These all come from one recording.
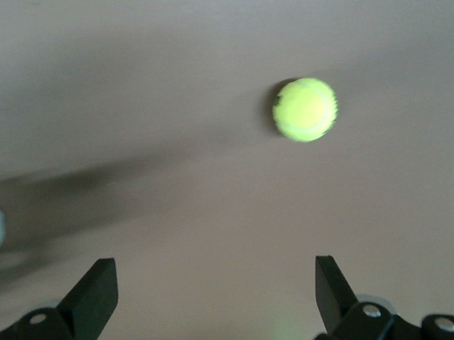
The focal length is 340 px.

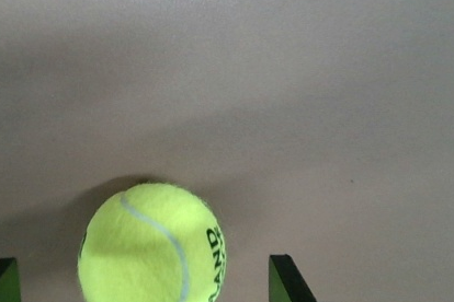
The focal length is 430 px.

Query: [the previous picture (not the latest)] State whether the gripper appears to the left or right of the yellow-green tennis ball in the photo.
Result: Left
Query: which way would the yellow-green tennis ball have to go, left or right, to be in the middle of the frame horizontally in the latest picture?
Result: Right
